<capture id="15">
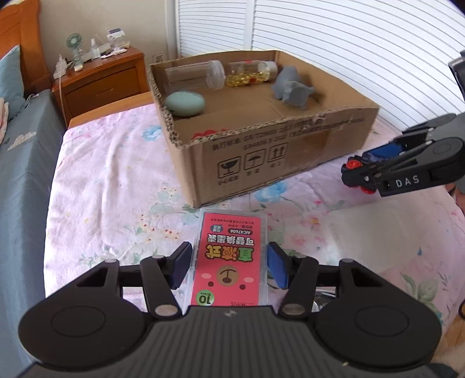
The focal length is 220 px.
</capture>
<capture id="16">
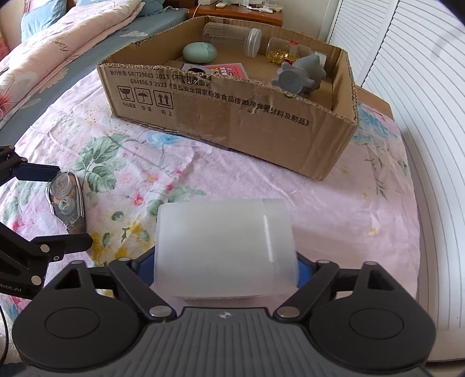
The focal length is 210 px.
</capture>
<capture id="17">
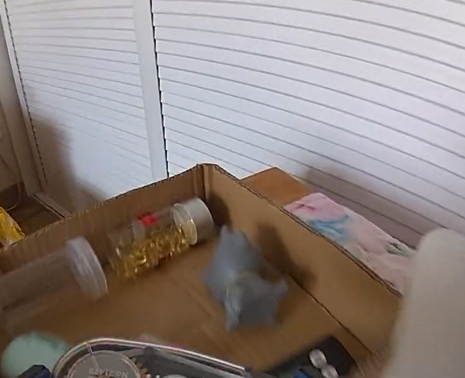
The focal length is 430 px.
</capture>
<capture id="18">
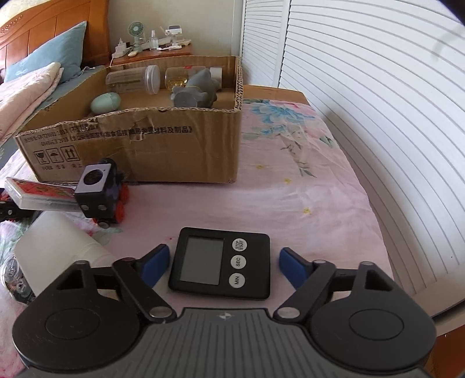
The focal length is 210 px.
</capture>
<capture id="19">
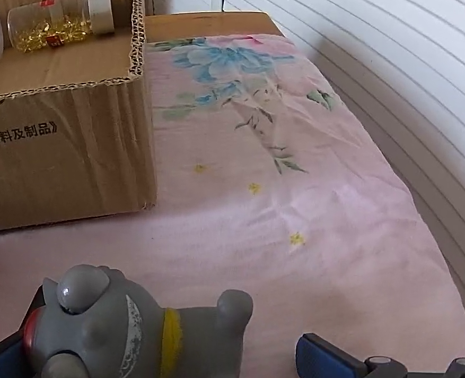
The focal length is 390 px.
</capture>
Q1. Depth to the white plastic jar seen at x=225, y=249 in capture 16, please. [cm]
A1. 11.3

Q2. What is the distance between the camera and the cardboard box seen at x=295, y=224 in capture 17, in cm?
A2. 32.4

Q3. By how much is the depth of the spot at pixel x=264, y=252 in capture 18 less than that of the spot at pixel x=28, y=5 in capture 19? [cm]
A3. 13.8

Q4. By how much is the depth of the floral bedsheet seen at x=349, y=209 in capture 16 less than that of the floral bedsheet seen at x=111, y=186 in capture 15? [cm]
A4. 3.6

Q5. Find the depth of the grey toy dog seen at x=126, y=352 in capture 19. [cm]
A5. 9.4

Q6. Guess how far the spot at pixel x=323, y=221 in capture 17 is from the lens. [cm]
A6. 44.3

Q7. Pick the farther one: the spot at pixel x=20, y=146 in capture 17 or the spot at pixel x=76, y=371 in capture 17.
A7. spot at pixel x=20, y=146 in capture 17

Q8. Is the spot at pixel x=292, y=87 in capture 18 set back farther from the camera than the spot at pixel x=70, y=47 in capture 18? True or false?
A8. False.

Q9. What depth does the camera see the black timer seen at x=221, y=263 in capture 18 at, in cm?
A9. 14.6

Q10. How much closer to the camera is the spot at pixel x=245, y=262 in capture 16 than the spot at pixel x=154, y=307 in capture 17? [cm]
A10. 21.7

